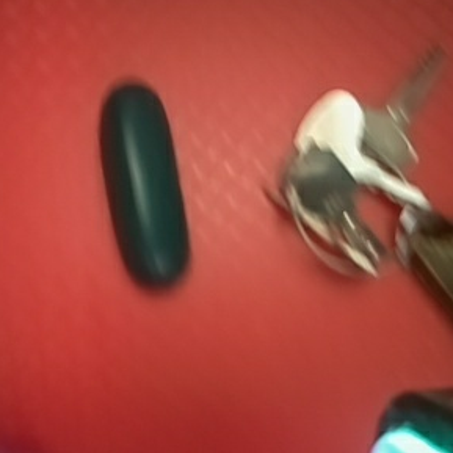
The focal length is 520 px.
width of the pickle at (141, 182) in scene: 1.0 inches
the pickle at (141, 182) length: 2.8 inches
